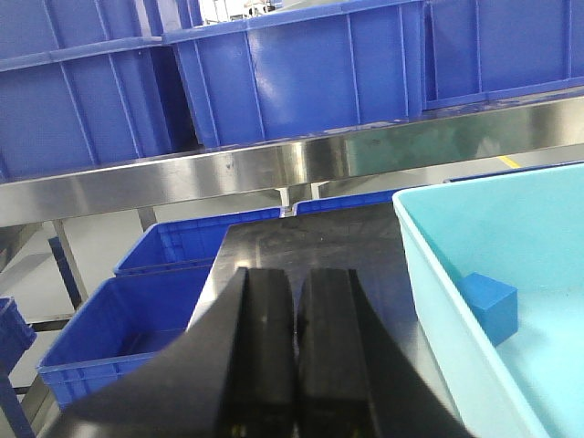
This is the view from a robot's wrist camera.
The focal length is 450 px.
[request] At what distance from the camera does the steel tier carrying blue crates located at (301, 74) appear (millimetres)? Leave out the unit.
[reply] 604
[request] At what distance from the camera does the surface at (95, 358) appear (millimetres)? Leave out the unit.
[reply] 935
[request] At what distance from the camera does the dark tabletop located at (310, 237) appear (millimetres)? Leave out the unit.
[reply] 537
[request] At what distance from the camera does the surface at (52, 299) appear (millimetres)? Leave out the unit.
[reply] 2097
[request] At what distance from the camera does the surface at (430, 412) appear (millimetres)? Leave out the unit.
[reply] 68
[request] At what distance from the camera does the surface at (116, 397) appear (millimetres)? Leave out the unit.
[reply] 63
